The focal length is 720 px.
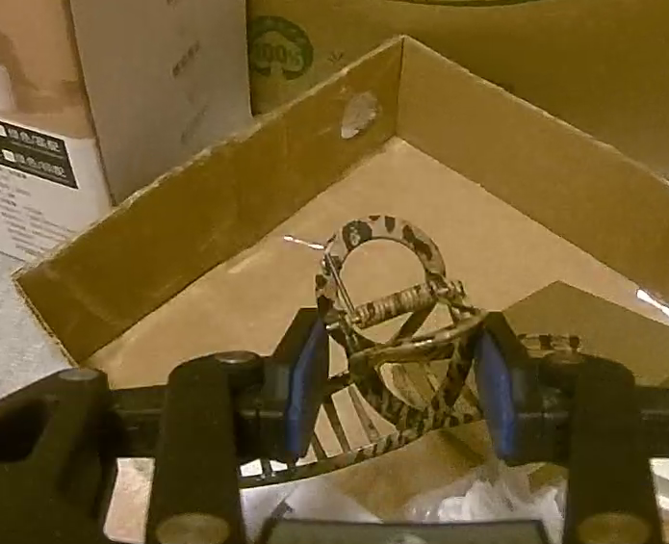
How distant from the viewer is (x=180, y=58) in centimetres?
28.1

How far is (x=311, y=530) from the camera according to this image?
2.61 inches

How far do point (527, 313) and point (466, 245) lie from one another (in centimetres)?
5.1

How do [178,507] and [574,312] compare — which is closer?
[178,507]

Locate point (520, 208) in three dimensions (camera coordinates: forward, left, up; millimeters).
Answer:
(342, -91, 30)

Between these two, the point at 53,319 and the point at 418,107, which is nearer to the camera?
the point at 53,319

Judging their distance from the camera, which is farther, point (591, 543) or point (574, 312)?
point (574, 312)

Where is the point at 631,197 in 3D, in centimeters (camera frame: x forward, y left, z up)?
(28.7, -12.7, 2.9)

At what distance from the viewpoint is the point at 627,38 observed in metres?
0.301

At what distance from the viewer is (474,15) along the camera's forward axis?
31.3 cm

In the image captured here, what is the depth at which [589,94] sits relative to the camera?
331 mm

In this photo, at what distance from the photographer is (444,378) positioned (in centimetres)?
14.6

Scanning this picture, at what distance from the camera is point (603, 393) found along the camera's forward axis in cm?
9.1

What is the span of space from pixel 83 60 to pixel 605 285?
0.242 metres

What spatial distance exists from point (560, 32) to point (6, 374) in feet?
0.960

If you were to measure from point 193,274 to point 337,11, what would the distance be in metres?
0.143

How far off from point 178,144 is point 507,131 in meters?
0.148

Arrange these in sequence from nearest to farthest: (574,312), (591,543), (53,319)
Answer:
(591,543) < (53,319) < (574,312)

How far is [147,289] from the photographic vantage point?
28.9 cm

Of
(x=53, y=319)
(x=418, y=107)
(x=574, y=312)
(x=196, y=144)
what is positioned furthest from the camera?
(x=418, y=107)

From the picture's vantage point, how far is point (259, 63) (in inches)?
14.47

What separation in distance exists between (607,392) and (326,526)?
0.148 feet

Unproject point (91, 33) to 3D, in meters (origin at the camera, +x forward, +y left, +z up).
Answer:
(0.215, 0.081, 0.075)
